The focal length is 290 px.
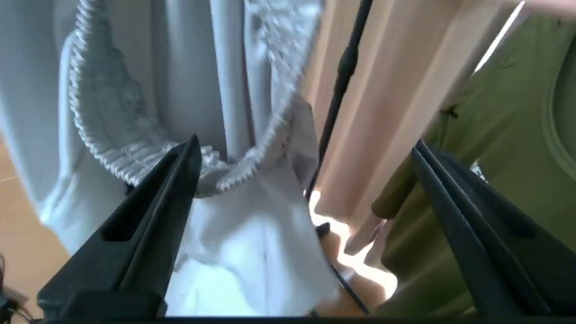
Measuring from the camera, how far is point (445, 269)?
409mm

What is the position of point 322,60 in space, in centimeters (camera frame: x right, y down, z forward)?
(9.7, -26.4, 76.0)

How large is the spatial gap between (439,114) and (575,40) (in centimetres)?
23.1

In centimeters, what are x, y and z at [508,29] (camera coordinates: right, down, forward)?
(35.3, -21.1, 45.6)

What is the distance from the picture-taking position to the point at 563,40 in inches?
12.46

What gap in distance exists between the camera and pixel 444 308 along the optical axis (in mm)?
407

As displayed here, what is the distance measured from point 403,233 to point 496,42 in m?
0.369

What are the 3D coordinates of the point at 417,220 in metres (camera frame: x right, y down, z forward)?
(0.241, 0.108, 0.531)

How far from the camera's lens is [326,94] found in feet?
2.691

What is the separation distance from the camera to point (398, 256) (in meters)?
0.573

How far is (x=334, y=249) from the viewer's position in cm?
112.2

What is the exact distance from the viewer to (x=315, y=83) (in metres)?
0.837

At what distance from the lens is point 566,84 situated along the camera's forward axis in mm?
302

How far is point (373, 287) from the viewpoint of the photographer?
3.425ft

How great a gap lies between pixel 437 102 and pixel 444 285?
0.369 m
